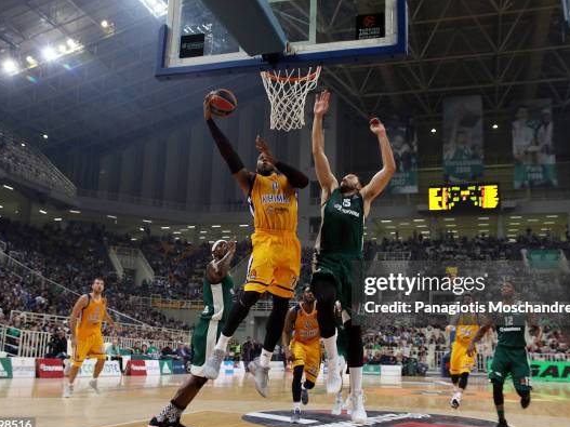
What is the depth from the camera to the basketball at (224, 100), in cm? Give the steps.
Opposite edges: (208, 102), (237, 102)
True size across the line of sight: about 26.8 cm
Apparent size = 237 - 208 = 29 px
Focal length: about 570 px
Distance = focal length * true size / apparent size = 570 * 26.8 / 29 = 526.8 cm
